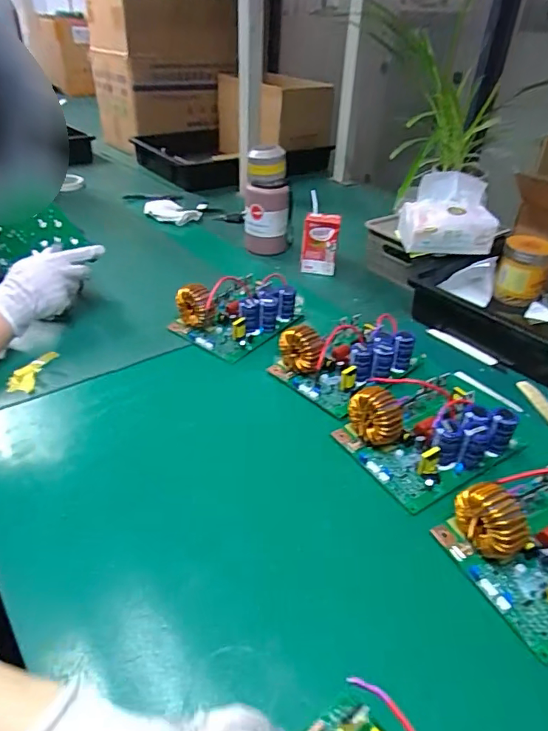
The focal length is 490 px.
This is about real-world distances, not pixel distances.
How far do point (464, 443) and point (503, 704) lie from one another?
9.43 inches

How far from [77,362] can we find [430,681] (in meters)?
0.573

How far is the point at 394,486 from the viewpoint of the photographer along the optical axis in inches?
21.24

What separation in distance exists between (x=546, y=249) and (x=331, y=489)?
0.645m

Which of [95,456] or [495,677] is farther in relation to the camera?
[95,456]

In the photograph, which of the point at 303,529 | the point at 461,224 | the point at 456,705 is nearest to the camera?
the point at 456,705

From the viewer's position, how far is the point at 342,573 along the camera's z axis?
0.506 meters

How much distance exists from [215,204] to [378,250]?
2.147 ft

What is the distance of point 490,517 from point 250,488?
0.843 ft

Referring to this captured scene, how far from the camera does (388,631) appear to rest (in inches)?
18.28

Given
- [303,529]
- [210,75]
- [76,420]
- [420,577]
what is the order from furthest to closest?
[210,75] > [76,420] > [303,529] > [420,577]

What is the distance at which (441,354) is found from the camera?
2.585 feet

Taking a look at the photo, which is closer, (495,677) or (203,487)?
(495,677)

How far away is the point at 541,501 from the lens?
0.537 metres

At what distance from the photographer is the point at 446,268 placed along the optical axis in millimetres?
888

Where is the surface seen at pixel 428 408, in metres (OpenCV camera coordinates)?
(0.205, 0.057, 0.654)

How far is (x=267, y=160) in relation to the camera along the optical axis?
1014 mm

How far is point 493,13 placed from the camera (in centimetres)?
109.7

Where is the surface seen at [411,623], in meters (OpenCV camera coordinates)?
(0.129, 0.243, 0.463)

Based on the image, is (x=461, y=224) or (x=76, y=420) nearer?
(x=76, y=420)

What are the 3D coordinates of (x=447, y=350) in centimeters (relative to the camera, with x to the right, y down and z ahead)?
(28.0, -2.4, 79.6)

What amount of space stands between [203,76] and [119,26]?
1.223 feet

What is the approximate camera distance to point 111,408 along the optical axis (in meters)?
0.642
